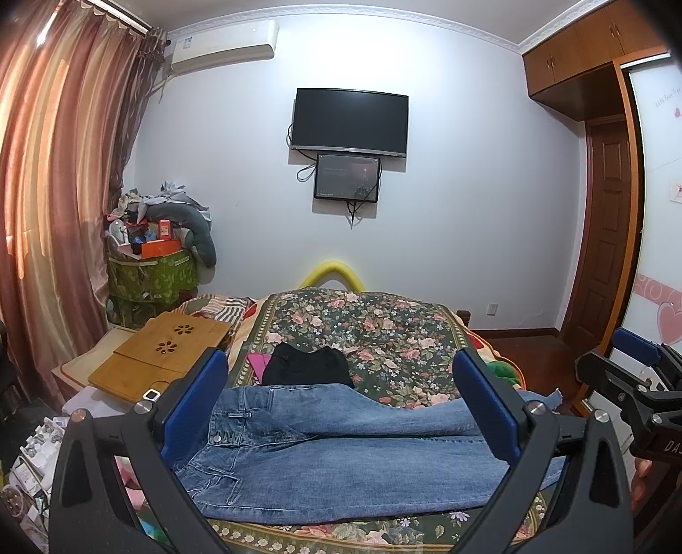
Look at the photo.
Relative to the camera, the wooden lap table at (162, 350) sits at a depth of 0.727 m.
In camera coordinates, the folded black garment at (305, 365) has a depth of 0.708 m.
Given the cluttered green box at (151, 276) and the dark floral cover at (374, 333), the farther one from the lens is the cluttered green box.
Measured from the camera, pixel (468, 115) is 1.520 m away.
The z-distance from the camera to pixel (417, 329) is 0.923 m.
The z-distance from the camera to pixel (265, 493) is 0.265 m.
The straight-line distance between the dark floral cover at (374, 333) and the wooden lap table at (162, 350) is 0.743 m.
